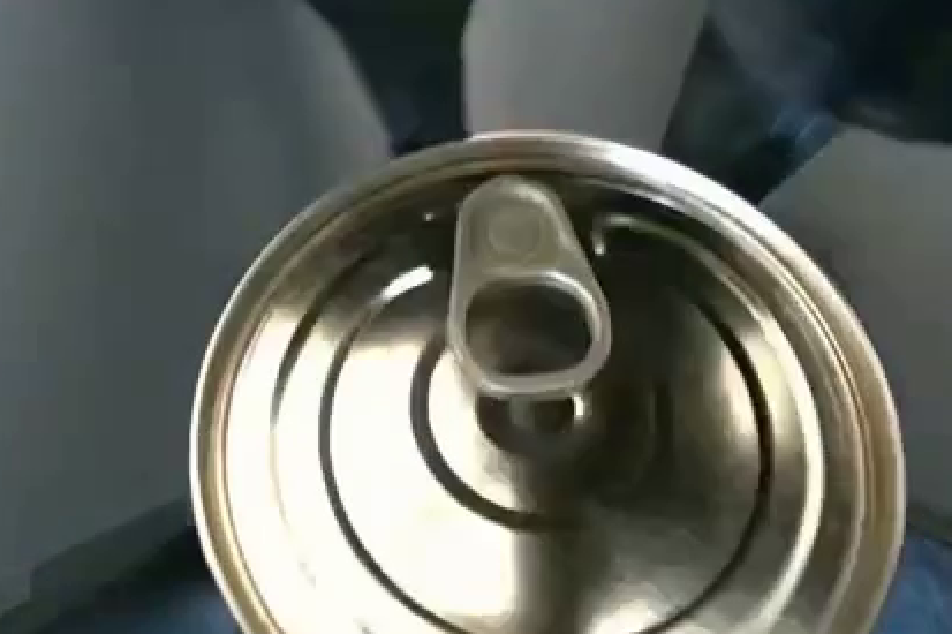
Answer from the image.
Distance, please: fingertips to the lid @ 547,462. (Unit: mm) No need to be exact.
23
